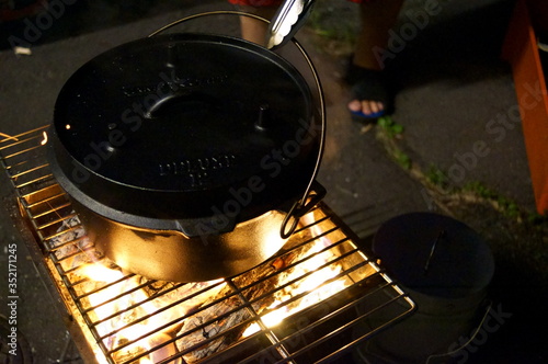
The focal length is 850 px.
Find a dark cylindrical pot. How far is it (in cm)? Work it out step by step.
Location: (185, 154)
Endpoints: (52, 158), (319, 147)
Apparent span = √((319 − 52)² + (158 − 147)²) = 267 px
True span ≈ 30.5 cm
Distance from the camera = focal length × true span ÷ apparent span = 850 × 30.5 ÷ 267 = 97.1 cm
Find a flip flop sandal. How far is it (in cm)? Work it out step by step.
Location: (368, 91)
Endpoints: (360, 67), (378, 117)
Apparent span = √((378 − 360)² + (117 − 67)²) = 53 px
True span ≈ 11.3 cm
Distance from the camera = focal length × true span ÷ apparent span = 850 × 11.3 ÷ 53 = 181.2 cm
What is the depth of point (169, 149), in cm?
94.8
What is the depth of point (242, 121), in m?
0.980
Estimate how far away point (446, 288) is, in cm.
116.4
